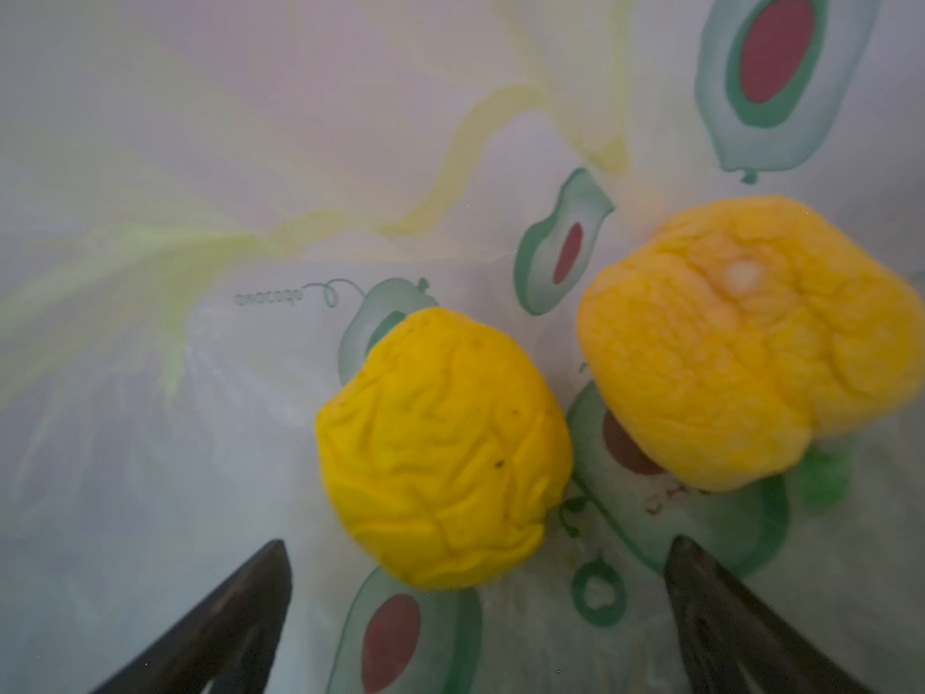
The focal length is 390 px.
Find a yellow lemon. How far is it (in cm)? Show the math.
Pixel: (488, 427)
Edge pixels: (361, 367), (539, 545)
Size in pixels = √((539 - 361)² + (545 - 367)²) = 252 px
Physical size ≈ 6.4 cm
Depth = focal length × physical size / size in pixels = 390 × 6.4 / 252 = 9.9 cm
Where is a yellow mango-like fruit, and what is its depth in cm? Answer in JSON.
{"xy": [754, 338], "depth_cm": 8.2}
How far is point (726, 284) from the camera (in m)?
0.087
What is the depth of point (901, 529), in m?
0.090
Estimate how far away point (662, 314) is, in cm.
8.9
